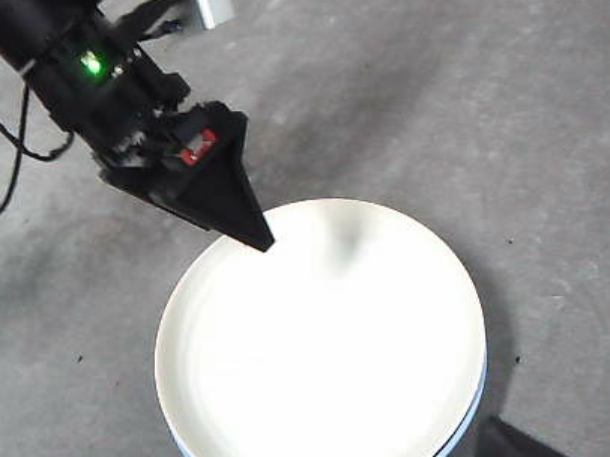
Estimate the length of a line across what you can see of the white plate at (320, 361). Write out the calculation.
True size ~ 20.0 cm
Edge pixels: (174, 437), (466, 273)
Apparent size = sqrt((466 - 174)**2 + (437 - 273)**2) = 335 px
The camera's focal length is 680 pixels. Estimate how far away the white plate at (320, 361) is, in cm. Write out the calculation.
Depth = focal length * true size / apparent size = 680 * 20.0 / 335 = 40.6 cm
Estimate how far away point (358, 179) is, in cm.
51.9
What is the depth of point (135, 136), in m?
0.339
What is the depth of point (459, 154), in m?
0.501
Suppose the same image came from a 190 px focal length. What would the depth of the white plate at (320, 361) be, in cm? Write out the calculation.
Depth = focal length * true size / apparent size = 190 * 20.0 / 335 = 11.3 cm
